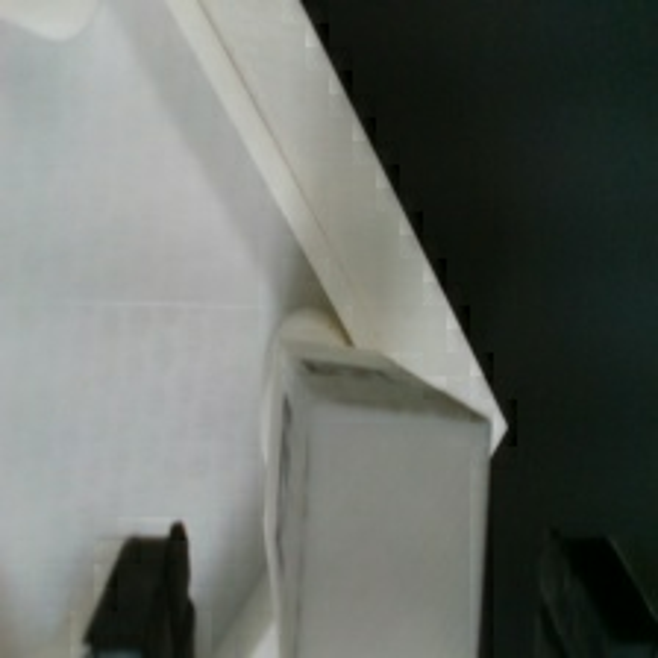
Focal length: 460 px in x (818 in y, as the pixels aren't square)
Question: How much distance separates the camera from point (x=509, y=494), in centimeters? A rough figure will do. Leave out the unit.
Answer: 19

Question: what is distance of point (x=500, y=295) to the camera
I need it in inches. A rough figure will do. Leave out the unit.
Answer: 7

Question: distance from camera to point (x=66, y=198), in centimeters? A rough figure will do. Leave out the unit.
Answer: 15

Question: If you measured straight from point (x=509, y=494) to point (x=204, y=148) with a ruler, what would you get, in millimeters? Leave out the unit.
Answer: 138

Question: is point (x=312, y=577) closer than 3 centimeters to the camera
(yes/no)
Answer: No.

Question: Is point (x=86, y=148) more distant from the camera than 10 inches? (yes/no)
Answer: No.

